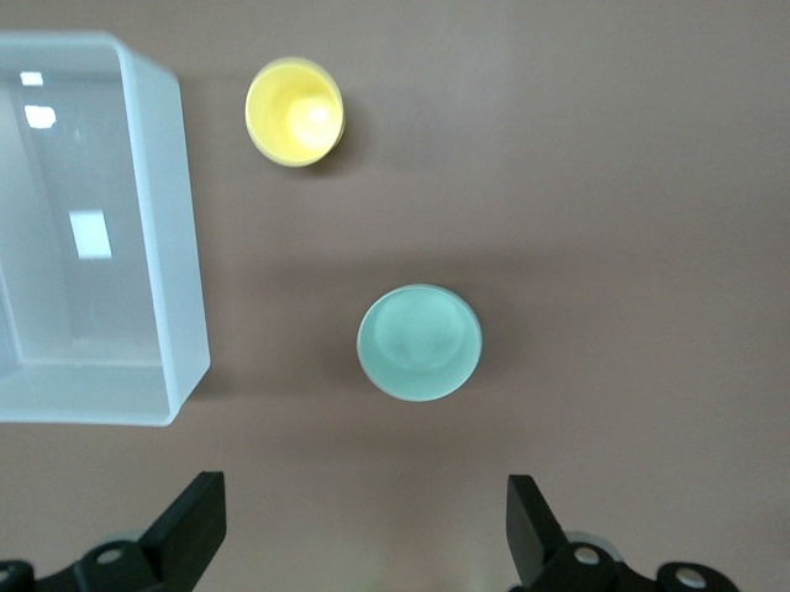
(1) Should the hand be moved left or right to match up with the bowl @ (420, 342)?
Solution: To grasp the bowl @ (420, 342), the jaws have to slide right.
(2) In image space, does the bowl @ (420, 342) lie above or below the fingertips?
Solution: The bowl @ (420, 342) appears above the fingertips in the camera image.
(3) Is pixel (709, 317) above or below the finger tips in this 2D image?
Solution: Pixel (709, 317) appears above the finger tips in the 2D image.
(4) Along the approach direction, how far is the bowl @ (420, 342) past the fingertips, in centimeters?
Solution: Measured along the approach axis, the fingertips are short of the bowl @ (420, 342) by 34.6 centimetres.
